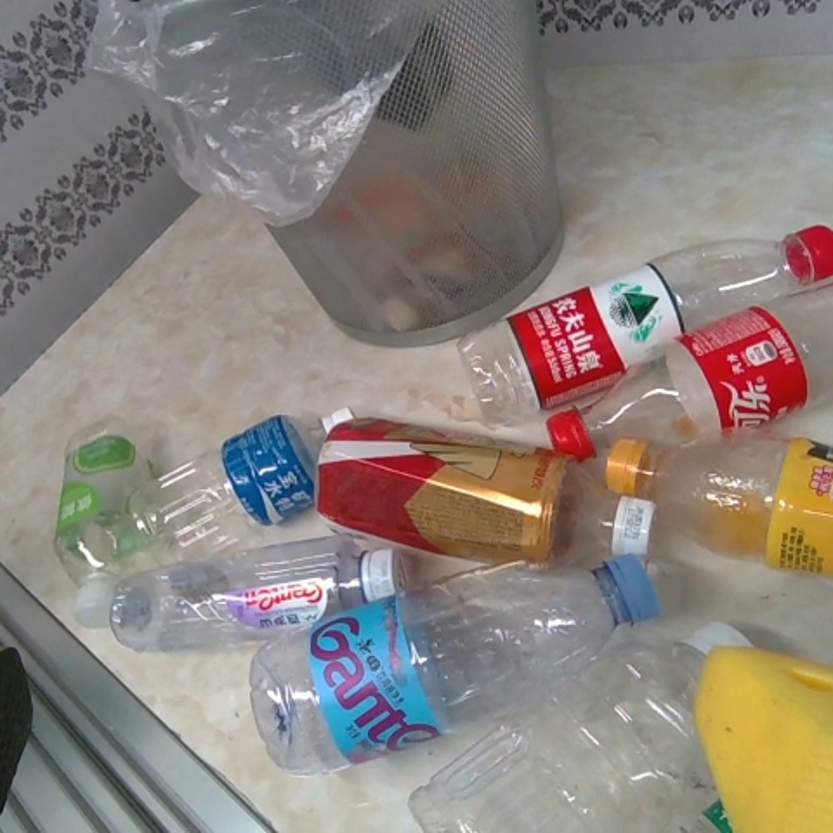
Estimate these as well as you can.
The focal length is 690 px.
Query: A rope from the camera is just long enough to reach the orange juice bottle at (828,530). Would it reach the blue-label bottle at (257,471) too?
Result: No.
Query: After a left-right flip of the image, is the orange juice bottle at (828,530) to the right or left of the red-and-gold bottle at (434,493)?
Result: Left.
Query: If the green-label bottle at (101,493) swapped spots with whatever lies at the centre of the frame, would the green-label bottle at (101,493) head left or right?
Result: Right.
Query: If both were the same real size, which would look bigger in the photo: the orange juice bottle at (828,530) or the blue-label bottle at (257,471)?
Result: The orange juice bottle.
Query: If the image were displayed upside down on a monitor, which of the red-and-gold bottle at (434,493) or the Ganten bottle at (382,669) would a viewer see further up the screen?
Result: The Ganten bottle.
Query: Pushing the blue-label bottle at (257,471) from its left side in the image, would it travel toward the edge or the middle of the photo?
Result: The middle.
